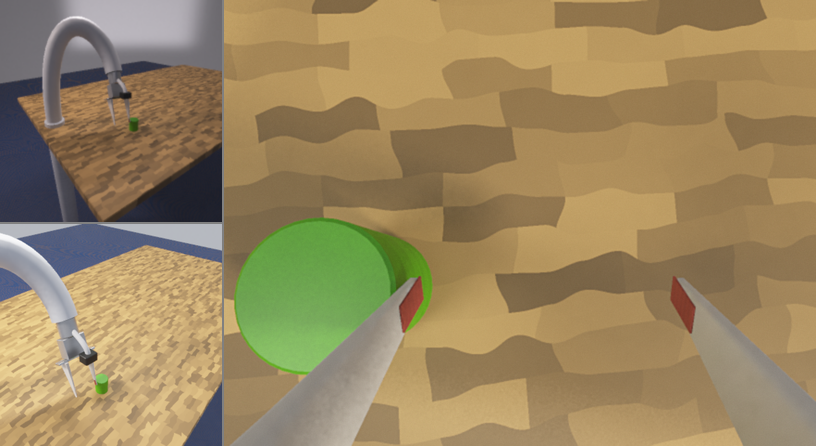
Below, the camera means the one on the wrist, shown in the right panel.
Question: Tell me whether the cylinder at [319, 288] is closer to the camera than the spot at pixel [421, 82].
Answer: Yes

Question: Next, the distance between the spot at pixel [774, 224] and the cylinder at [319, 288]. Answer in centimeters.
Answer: ~16.6 cm

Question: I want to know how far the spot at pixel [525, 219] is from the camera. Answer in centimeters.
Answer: ~15.4 cm

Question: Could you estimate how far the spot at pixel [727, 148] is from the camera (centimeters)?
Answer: ~16.0 cm

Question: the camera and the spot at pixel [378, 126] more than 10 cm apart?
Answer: Yes

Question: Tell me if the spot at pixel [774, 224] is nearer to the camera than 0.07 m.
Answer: No

